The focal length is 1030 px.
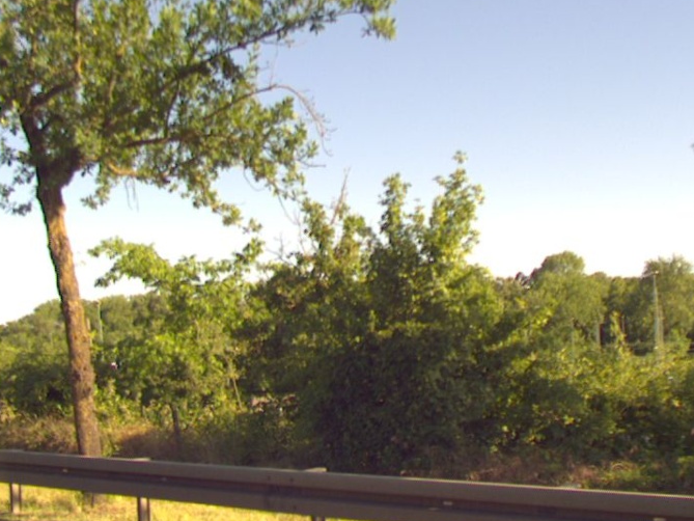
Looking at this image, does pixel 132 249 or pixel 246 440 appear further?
pixel 132 249

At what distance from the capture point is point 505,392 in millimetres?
11405

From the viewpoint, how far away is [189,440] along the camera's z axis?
47.1 feet

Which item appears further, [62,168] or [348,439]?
[348,439]

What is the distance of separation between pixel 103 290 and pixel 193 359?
188cm

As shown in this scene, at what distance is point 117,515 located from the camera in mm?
9941

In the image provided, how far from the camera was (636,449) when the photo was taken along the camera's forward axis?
10.6 metres

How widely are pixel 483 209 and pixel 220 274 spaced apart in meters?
6.50

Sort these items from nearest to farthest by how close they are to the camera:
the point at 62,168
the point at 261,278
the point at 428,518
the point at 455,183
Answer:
the point at 428,518
the point at 62,168
the point at 455,183
the point at 261,278

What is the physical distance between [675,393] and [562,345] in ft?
4.40

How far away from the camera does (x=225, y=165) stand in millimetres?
12236

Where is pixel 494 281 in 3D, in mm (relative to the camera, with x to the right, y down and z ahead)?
(1616, 246, 11679)

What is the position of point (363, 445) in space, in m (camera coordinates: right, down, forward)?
(0.18, 2.05, 11.71)

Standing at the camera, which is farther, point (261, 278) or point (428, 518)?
point (261, 278)

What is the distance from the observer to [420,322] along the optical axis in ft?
39.2

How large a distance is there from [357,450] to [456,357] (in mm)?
1552

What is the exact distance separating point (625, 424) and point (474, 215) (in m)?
2.72

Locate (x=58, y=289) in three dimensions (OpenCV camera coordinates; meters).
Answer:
(-2.87, 0.27, 10.14)

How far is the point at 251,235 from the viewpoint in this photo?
1347cm

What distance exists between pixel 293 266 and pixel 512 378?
7.26m

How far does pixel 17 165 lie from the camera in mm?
10317

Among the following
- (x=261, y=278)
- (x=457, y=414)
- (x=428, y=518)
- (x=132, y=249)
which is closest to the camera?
(x=428, y=518)

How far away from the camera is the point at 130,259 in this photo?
55.7 ft
